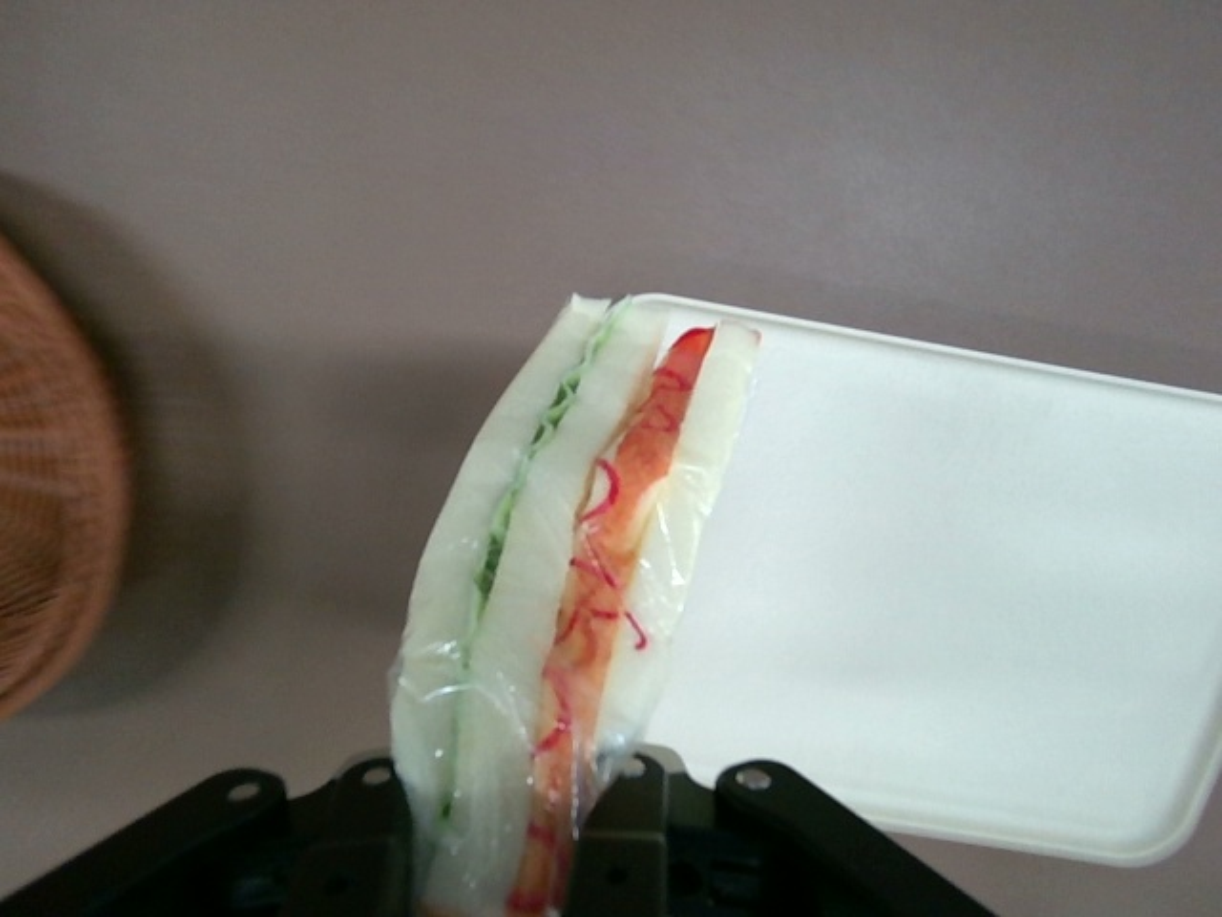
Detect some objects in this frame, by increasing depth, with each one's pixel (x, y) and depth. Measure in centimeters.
- brown wicker basket: [63, 467], 37.5 cm
- white plastic tray: [967, 597], 39.3 cm

